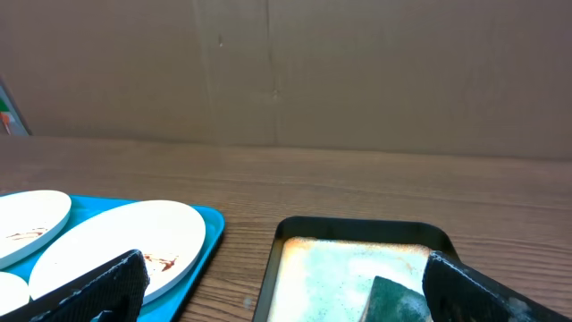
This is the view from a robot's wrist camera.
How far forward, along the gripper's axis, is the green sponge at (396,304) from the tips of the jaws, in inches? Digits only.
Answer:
4.1
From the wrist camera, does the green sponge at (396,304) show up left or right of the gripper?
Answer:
right
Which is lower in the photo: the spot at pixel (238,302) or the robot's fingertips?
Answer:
the spot at pixel (238,302)
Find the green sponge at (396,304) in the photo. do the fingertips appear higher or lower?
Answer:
higher
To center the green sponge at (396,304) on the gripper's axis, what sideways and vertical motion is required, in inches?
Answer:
right 3.8, down 5.7
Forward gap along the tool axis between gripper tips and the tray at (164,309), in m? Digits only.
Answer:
0.129
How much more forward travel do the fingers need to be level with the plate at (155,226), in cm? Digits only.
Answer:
26.3
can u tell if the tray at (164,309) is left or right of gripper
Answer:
left
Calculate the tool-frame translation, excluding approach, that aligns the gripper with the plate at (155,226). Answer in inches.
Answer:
left 7.3, down 7.4
